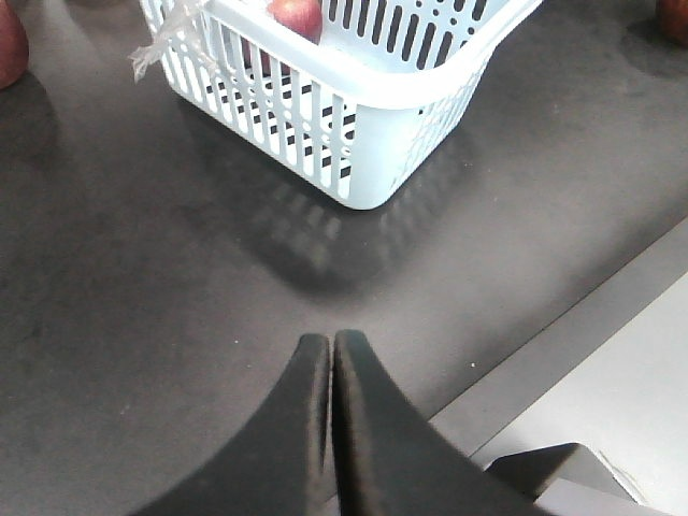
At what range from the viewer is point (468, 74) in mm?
287

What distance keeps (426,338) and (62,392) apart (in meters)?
0.229

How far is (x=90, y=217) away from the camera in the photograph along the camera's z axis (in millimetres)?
390

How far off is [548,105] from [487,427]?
303 mm

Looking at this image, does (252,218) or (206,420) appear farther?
(252,218)

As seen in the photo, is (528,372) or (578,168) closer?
(528,372)

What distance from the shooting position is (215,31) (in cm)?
32.4

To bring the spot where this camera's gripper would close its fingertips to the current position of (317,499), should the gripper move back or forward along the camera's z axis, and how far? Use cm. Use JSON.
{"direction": "back", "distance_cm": 6.0}

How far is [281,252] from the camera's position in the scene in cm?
38.5

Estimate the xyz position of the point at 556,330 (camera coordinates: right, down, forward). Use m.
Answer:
(0.150, 0.061, 0.355)

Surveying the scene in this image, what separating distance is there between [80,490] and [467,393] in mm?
229

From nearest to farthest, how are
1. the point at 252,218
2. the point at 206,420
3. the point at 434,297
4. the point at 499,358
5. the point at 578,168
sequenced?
the point at 206,420, the point at 499,358, the point at 434,297, the point at 252,218, the point at 578,168

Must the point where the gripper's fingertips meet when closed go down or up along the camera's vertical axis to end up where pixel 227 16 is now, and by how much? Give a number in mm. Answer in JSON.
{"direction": "up", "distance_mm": 154}

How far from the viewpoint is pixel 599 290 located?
369 mm

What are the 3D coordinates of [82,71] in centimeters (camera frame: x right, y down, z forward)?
(-21.9, -14.8, 47.0)

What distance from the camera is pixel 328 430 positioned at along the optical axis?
6.69 inches

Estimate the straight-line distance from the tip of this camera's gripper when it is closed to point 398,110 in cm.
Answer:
20.6

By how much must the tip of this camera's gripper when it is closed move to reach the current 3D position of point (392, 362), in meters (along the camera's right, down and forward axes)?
(0.040, 0.051, 0.225)

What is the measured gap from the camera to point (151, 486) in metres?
0.300

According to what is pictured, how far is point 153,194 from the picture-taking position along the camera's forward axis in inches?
15.91

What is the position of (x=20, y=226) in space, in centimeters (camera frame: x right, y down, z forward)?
(-22.2, -0.9, 38.4)

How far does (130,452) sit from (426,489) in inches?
11.47

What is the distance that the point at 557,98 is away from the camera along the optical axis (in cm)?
48.7

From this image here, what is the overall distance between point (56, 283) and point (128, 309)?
0.178 feet

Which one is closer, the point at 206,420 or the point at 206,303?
the point at 206,420

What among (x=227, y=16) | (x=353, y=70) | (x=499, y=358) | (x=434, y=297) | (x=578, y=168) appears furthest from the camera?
(x=578, y=168)
